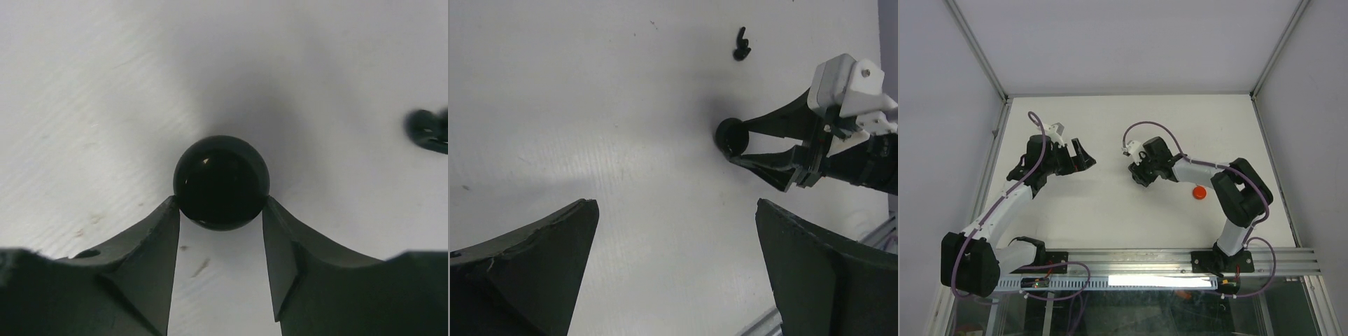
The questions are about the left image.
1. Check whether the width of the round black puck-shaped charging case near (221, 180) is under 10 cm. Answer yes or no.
yes
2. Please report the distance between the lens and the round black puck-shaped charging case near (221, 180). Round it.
about 13 cm
